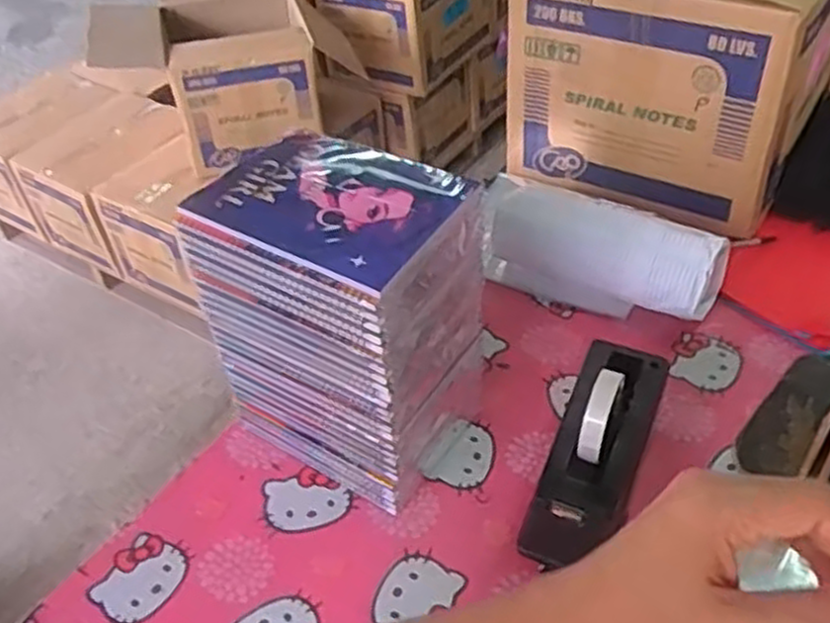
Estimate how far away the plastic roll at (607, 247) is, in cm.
89.2
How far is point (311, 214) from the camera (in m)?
0.61
